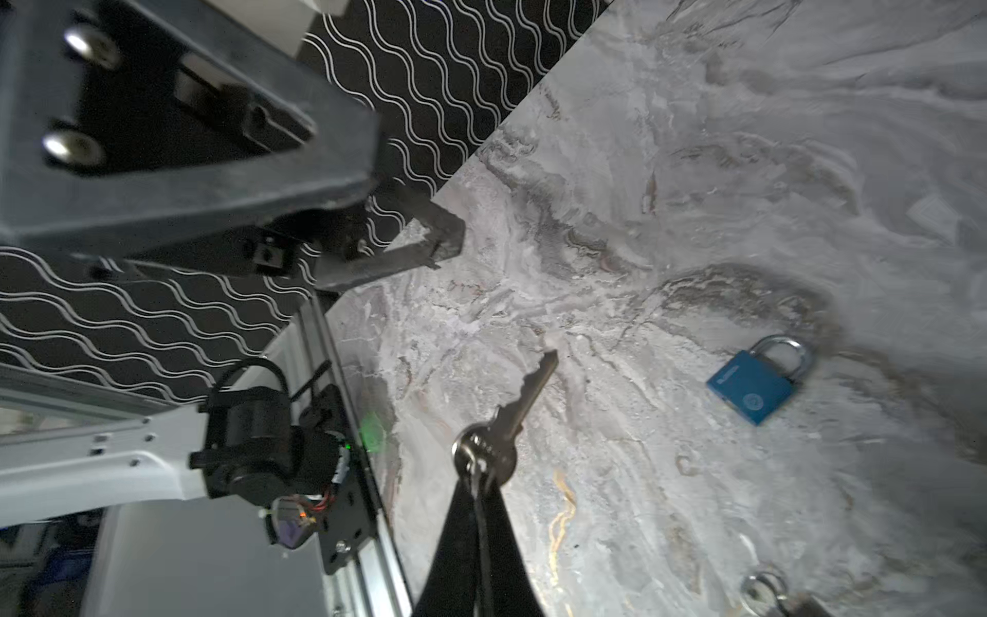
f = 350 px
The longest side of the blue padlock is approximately 6.5cm.
